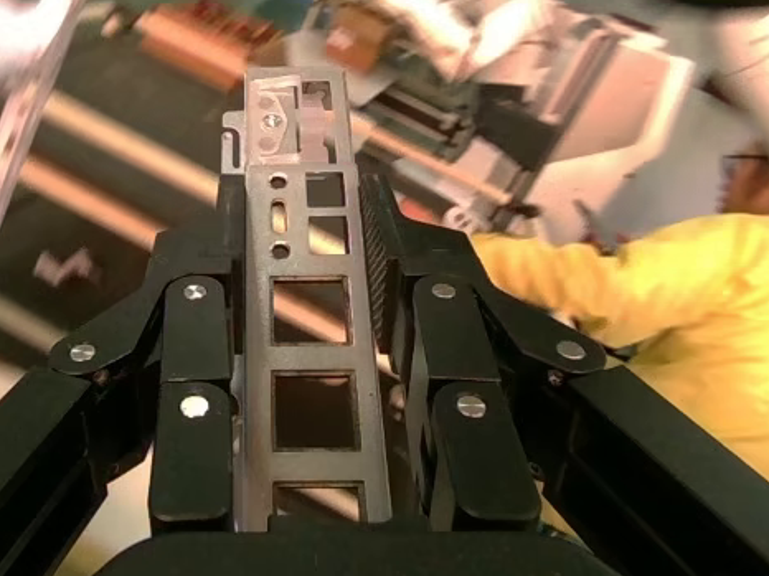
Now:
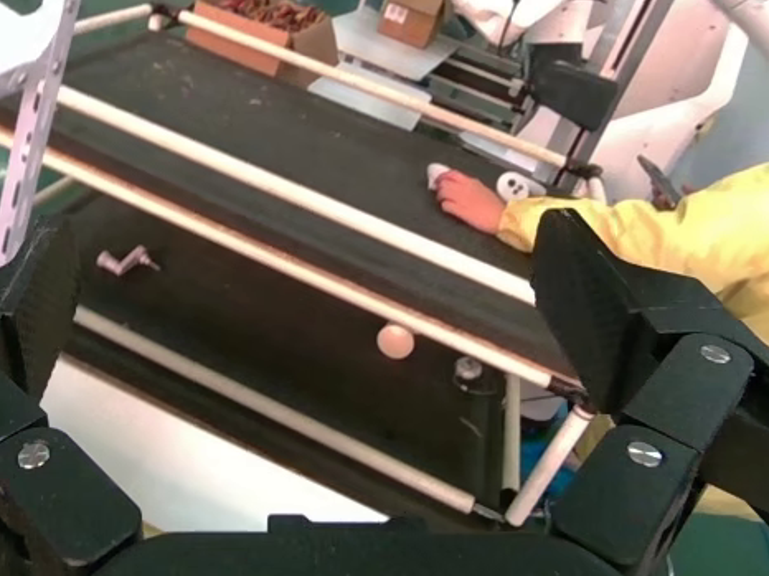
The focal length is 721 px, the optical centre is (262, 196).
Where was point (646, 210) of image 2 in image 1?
[589, 254]
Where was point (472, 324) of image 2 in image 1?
hidden
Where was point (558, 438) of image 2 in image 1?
hidden
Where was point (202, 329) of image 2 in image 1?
hidden
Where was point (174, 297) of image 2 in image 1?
hidden
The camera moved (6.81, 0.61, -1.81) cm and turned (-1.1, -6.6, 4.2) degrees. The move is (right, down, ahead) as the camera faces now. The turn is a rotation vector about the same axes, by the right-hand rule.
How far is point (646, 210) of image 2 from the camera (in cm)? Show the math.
Match in image 1: (589, 254)
Lens distortion: small
Corrected for the turn = (589, 254) rotated by (1.1, 6.6, -4.2) degrees = (698, 215)
Disparity in x = 698 - 646 = 52 px
Pixels from centre = 698 - 262 = 436 px
Depth = (focal length * move right - pixels from centre * move ahead) / disparity = (721 * 6.81 - 436 * (-1.81)) / 52 = (4910.01 - (-789.16)) / 52 = 5699.17 / 52 = 109.6 cm
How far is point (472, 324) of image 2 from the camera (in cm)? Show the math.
Match in image 1: hidden, so can't triangulate
Depth by eye: about 100.5 cm
